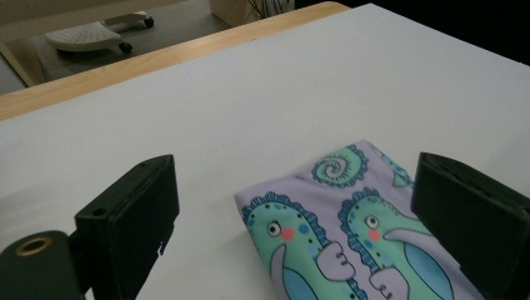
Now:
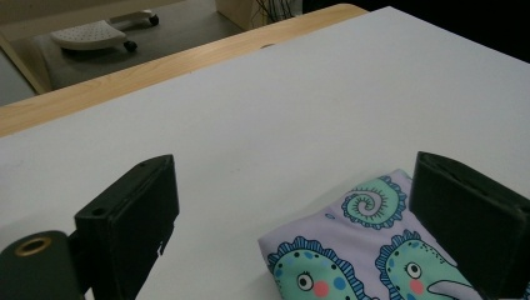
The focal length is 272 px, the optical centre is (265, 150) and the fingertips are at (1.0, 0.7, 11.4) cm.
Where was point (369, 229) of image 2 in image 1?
[333, 187]
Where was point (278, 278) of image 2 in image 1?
[250, 227]
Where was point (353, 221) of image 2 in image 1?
[320, 182]
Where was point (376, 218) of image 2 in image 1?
[341, 179]
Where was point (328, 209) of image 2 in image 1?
[299, 173]
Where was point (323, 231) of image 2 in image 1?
[292, 190]
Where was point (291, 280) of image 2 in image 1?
[262, 228]
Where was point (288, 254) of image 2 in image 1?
[260, 207]
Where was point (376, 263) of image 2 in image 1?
[339, 215]
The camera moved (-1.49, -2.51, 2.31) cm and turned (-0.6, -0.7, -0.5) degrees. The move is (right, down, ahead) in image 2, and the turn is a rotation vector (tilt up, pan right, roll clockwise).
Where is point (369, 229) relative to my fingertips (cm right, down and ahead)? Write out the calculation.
Same point in image 1: (333, 187)
Lens distortion: small
Without the rotation = (333, 187) rotated by (0.6, 0.7, 0.5) degrees = (336, 185)
Parallax in y = 185 - 229 = -44 px
Pixels from centre = 185 - 150 = 35 px
Depth = (focal length * move down - pixels from centre * move ahead) / parallax = (272 * (-2.51) - 35 * 2.31) / (-44) = (-682.72 - 80.85) / (-44) = -763.57 / (-44) = 17.4 cm
Right of the camera = (x - centre x) * depth / focal length = (369 - 265) * 17.4 / 272 = 6.7 cm
Down from the camera = (y - centre y) * depth / focal length = (229 - 150) * 17.4 / 272 = 5.1 cm
From the fingertips = (right, down, depth) - fingertips = (6.7, 5.1, 17.4) - (1.0, 0.7, 11.4) = (5.7, 4.4, 6.0) cm
Would closing now pinch that exact spot? no
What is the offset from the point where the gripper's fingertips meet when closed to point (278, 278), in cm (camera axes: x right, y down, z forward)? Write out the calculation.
Same point in image 1: (250, 227)
Lens distortion: small
Without the rotation = (250, 227) rotated by (0.6, 0.7, 0.5) degrees = (253, 224)
Parallax in y = 224 - 278 = -54 px
Pixels from centre = 224 - 150 = 74 px
Depth = (focal length * move down - pixels from centre * move ahead) / parallax = (272 * (-2.51) - 74 * 2.31) / (-54) = (-682.72 - 170.94) / (-54) = -853.66 / (-54) = 15.8 cm
Right of the camera = (x - centre x) * depth / focal length = (278 - 265) * 15.8 / 272 = 0.8 cm
Down from the camera = (y - centre y) * depth / focal length = (278 - 150) * 15.8 / 272 = 7.4 cm
From the fingertips = (right, down, depth) - fingertips = (0.8, 7.4, 15.8) - (1.0, 0.7, 11.4) = (-0.2, 6.7, 4.4) cm
Would closing now pinch that exact spot? no
